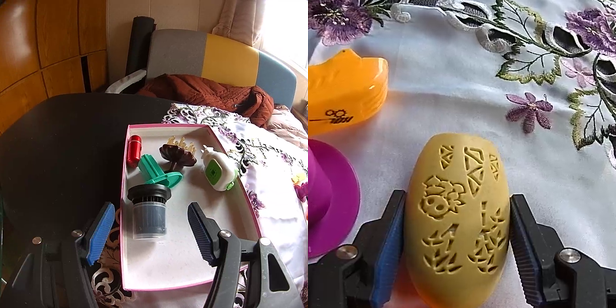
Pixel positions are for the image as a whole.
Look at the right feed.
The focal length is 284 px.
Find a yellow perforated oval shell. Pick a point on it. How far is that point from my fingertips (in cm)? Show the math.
Where the fingertips would meet: pixel (460, 204), depth ≈ 12.9 cm
Yellow perforated oval shell: pixel (457, 227), depth ≈ 9.6 cm
Forward = object depth - fingertip depth = 9.6 - 12.9 = -3.3 cm
Right of the fingertips ≈ -0.1 cm
Down from the fingertips ≈ 0.0 cm
Distance = √(forward² + right² + down²) = √((-3.3)² + (-0.1)² + 0.0²) = 3.3 cm
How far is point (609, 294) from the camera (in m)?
0.064
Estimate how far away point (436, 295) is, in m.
0.089
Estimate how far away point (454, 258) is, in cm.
9.3
